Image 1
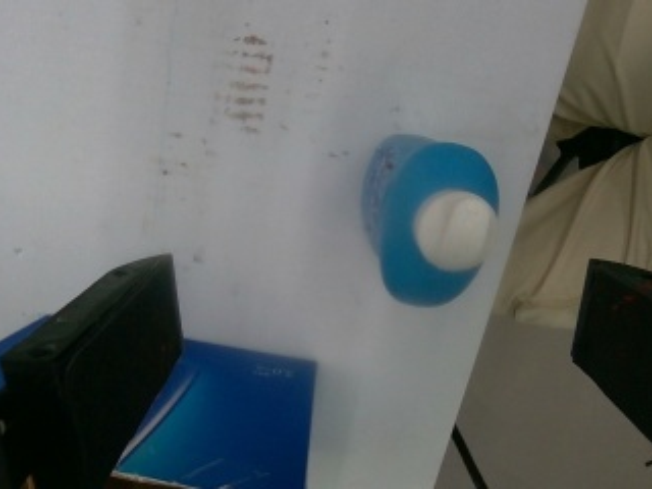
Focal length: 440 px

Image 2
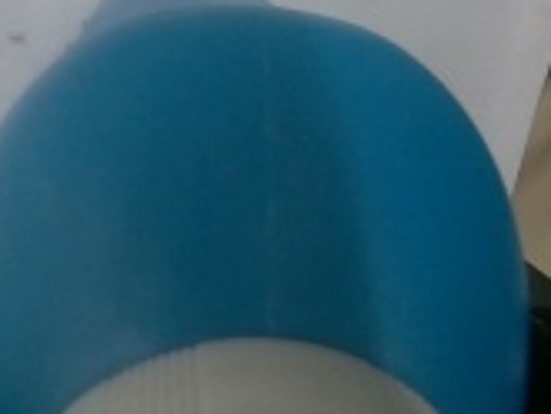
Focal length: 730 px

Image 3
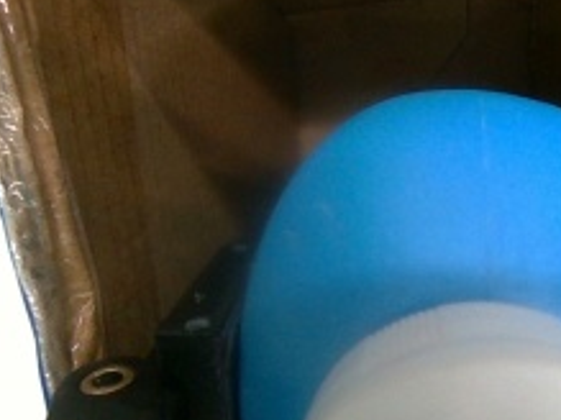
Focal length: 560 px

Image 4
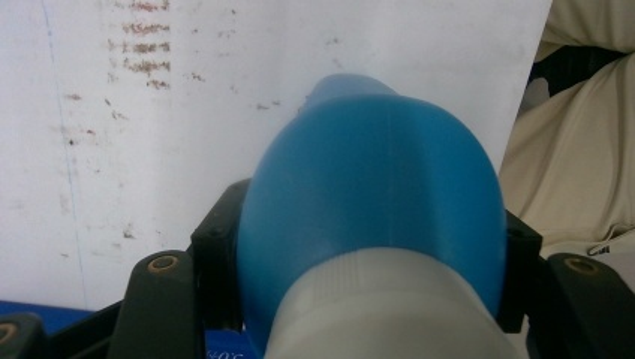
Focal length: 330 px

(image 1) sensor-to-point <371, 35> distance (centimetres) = 34.0
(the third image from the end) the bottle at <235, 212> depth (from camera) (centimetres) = 7.3
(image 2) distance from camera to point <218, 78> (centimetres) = 7.8
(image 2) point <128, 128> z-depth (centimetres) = 7.4
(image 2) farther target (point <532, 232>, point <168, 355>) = point <532, 232>
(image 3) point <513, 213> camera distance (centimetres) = 6.9
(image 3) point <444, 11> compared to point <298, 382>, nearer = point <298, 382>
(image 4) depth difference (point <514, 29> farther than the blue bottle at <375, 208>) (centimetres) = 12.5
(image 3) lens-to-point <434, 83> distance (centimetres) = 21.2
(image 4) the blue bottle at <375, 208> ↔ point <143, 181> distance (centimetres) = 21.3
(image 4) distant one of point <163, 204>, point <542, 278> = point <163, 204>
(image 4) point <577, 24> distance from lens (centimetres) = 32.5
